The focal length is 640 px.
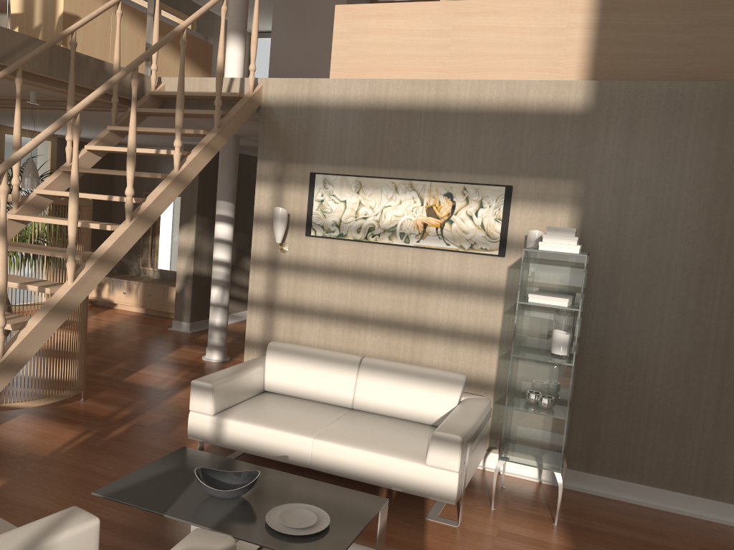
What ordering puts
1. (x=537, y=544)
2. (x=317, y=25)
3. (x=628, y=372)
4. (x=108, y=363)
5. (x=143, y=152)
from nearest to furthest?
(x=537, y=544), (x=628, y=372), (x=143, y=152), (x=108, y=363), (x=317, y=25)

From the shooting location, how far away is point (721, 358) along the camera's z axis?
3.94 metres

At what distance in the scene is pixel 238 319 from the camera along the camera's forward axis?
914cm

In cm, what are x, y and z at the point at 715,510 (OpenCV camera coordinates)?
(219, 148, 399)

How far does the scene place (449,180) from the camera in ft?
14.7

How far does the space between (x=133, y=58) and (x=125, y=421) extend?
378 cm

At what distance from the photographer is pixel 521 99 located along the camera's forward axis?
4272 millimetres

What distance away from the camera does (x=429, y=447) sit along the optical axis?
3.50m

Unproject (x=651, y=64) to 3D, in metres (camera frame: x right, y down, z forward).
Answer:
(1.86, -1.37, 4.15)

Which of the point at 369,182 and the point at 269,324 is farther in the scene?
the point at 269,324

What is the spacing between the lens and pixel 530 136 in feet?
14.0

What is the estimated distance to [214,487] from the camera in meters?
3.14

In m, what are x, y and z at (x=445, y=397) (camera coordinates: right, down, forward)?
(0.51, 0.79, 4.10)

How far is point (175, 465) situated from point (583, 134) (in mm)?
3200

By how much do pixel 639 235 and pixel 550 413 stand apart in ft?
4.23

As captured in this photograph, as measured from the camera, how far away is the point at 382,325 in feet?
15.5

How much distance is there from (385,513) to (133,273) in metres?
7.58

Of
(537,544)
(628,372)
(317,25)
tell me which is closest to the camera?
(537,544)

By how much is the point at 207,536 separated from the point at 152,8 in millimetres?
4549

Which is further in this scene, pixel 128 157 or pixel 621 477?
pixel 621 477

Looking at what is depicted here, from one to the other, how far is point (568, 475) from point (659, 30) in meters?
3.00

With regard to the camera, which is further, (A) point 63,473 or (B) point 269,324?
(B) point 269,324

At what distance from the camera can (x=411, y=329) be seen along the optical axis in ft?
15.3
